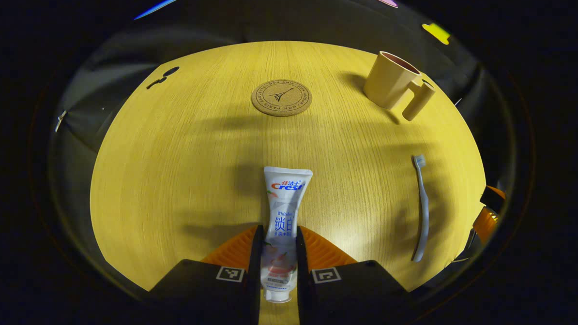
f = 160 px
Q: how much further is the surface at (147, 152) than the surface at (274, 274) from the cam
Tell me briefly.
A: About 7.1 centimeters.
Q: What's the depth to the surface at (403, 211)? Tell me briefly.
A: 15.3 centimeters.
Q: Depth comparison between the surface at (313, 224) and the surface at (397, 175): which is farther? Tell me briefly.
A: Farther: the surface at (397, 175)
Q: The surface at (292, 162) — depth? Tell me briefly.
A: Roughly 16.9 centimeters from the viewpoint.
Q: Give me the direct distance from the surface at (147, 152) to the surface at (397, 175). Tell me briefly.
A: Just about 36.0 centimeters.
